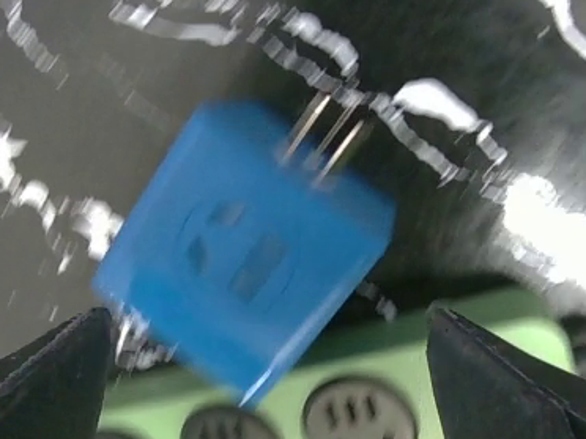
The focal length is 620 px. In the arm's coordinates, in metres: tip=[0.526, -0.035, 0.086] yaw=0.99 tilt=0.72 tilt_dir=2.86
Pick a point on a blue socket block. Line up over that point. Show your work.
Blue socket block: at (238, 255)
Where the gripper would land: (275, 315)
Gap right in the image: about -0.009 m
Gap up in the image: about 0.016 m
Image right, in the arm's axes = (cos(yaw), sin(yaw)) = (cos(0.99), sin(0.99)) = (0.549, 0.836)
Image up, in the arm's axes = (-sin(yaw), cos(yaw)) = (-0.836, 0.549)
Move = gap right * image right + gap up * image up = -0.009 * (0.549, 0.836) + 0.016 * (-0.836, 0.549) = (-0.018, 0.001) m
New position = tip + move = (0.526, -0.035) + (-0.018, 0.001) = (0.508, -0.034) m
Distance to move = sqrt((-0.018)^2 + 0.001^2) = 0.018 m
Already lined up (within 0.02 m)? 0.018 < 0.02, so yes
